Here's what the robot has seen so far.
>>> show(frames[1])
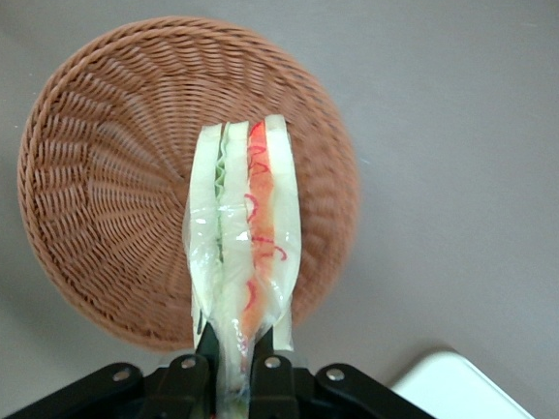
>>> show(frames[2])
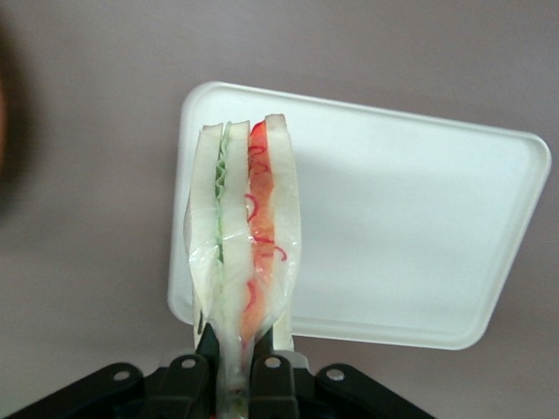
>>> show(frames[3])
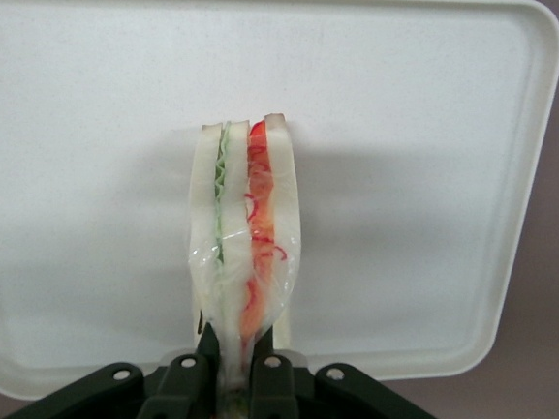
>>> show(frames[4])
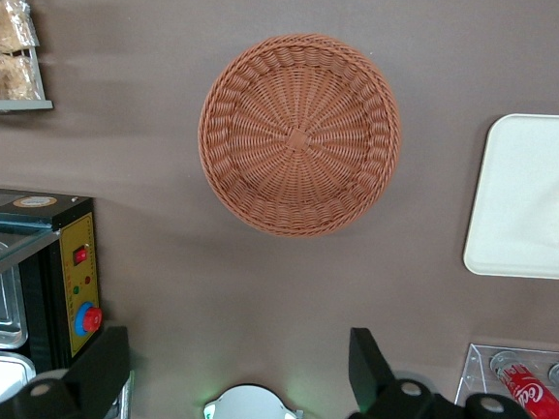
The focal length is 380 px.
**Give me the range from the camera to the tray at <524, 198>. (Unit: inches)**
24in

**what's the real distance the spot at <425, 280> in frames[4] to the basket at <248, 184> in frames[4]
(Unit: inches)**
14in

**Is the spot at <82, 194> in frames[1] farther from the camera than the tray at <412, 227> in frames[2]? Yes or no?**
no

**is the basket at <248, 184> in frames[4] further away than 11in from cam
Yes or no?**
yes

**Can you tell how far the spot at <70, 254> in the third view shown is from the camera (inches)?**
10in

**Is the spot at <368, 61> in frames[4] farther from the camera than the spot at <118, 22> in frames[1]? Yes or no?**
yes

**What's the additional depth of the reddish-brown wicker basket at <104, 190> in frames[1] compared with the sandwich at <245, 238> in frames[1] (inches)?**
8in

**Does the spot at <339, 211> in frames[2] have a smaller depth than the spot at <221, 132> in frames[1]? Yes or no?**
no

